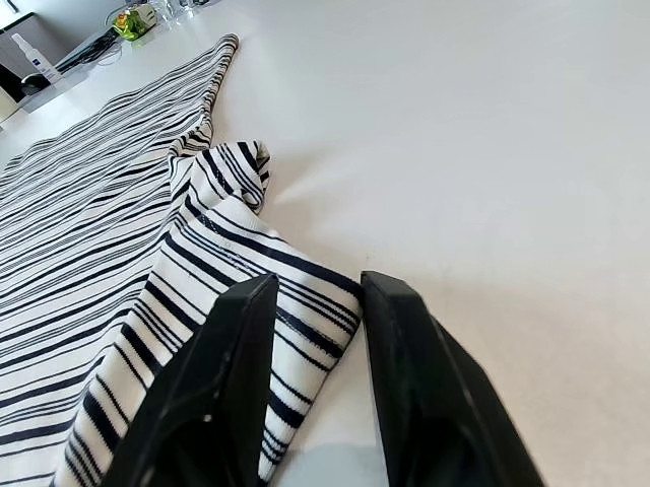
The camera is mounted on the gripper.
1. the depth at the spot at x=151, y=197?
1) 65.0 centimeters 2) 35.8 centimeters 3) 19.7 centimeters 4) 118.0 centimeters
3
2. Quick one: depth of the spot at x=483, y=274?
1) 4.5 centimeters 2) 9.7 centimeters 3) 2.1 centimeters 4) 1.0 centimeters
2
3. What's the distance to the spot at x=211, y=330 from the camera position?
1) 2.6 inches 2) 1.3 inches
1
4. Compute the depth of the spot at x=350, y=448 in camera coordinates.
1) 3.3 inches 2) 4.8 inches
1
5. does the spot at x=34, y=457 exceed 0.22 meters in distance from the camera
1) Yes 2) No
2
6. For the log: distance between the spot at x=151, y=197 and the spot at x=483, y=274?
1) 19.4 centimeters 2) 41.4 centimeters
1
